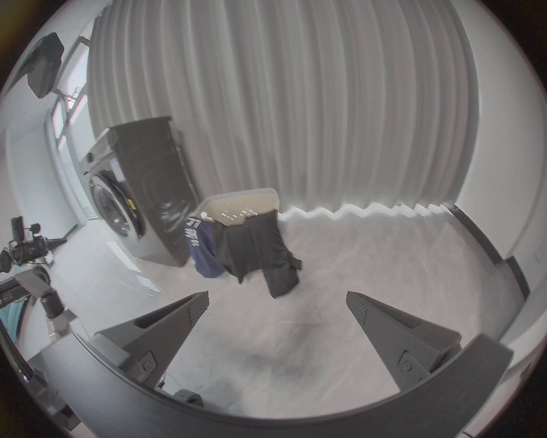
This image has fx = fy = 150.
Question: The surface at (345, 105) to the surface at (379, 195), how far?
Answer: Around 69.3 cm

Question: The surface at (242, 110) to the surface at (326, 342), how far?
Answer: Around 117.4 cm

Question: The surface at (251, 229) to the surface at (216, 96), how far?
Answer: Around 85.5 cm

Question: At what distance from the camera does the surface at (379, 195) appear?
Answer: Around 97.8 cm

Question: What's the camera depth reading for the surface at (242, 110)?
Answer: Around 71.4 cm

